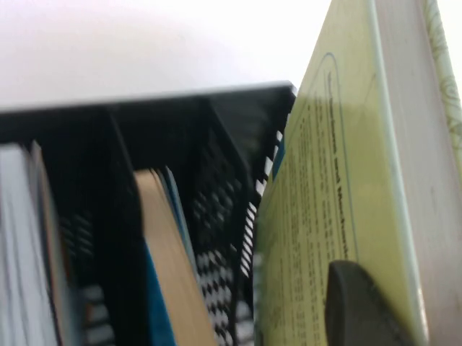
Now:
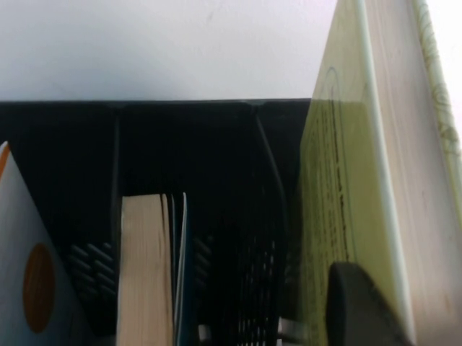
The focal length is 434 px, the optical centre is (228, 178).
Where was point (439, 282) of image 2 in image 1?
moved
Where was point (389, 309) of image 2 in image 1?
on the gripper
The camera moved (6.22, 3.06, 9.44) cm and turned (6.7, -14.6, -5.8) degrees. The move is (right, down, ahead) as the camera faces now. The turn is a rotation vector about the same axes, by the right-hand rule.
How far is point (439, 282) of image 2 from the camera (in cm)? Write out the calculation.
In image 1: it moved, so can't triangulate
Depth by eye ≈ 8.8 cm
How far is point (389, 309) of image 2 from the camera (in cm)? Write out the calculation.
In image 1: it moves with the camera, so can't triangulate
Depth by eye ≈ 8.9 cm
